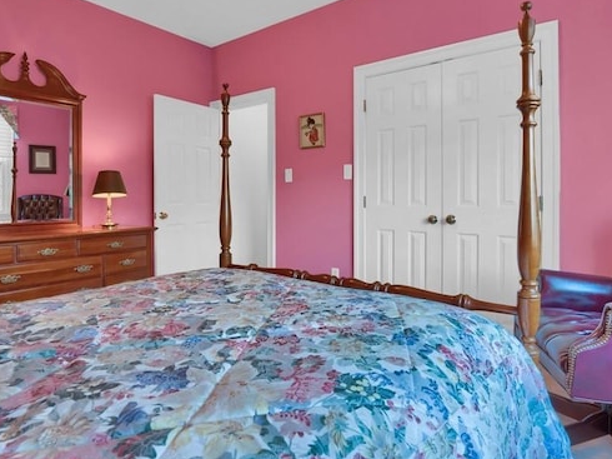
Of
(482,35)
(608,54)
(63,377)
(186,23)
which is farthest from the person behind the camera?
(186,23)

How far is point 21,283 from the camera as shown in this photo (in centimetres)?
249

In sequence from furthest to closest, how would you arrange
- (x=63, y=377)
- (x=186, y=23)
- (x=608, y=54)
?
1. (x=186, y=23)
2. (x=608, y=54)
3. (x=63, y=377)

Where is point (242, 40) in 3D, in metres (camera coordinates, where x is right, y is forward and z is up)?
(-0.63, 3.84, 1.90)

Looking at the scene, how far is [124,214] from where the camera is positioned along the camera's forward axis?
137 inches

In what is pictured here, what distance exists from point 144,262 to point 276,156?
148cm

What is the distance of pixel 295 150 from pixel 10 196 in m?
2.18

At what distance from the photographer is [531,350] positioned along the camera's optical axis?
4.36ft

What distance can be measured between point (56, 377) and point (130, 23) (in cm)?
357

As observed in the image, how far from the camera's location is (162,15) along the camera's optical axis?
11.1ft

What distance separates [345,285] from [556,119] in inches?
68.4

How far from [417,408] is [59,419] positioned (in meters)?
0.56

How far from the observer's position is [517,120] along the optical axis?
2395mm

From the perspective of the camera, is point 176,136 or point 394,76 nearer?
point 394,76

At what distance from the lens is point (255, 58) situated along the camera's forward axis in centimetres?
376

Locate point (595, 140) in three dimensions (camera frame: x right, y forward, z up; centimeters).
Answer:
(166, 218, 51)

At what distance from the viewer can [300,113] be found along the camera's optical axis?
349 centimetres

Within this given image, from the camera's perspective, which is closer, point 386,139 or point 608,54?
point 608,54

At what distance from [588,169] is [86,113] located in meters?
3.61

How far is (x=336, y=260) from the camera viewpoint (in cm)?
336

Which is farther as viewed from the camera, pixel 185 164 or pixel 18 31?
pixel 185 164

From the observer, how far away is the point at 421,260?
9.45ft

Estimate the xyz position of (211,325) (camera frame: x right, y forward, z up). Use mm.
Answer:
(-237, 1013, -240)
